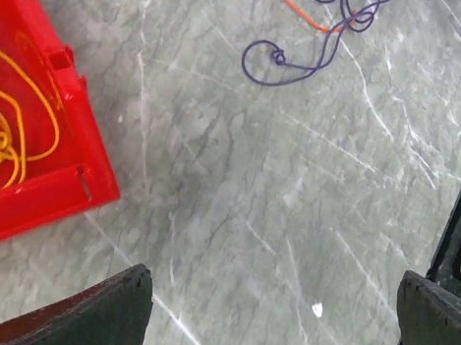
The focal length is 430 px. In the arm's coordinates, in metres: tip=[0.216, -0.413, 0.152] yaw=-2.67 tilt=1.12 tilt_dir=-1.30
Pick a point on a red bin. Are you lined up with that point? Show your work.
Red bin: pixel (4, 209)
Spot straight below the gripper: (200, 291)
Offset right in the image ≈ -0.103 m
Offset up in the image ≈ 0.033 m
Image right, in the arm's axes = (cos(yaw), sin(yaw)) = (cos(-2.67), sin(-2.67)) = (-0.891, -0.454)
Image up, in the arm's axes = (-sin(yaw), cos(yaw)) = (0.454, -0.891)
Move = offset right × image right + offset up × image up = -0.103 × (-0.891, -0.454) + 0.033 × (0.454, -0.891) = (0.107, 0.017) m
New position = tip + move = (0.216, -0.413) + (0.107, 0.017) = (0.323, -0.396) m
Length of the move = √(0.107² + 0.017²) = 0.108 m
Lined up (within 0.02 m)? 0.108 ≥ 0.02, so no
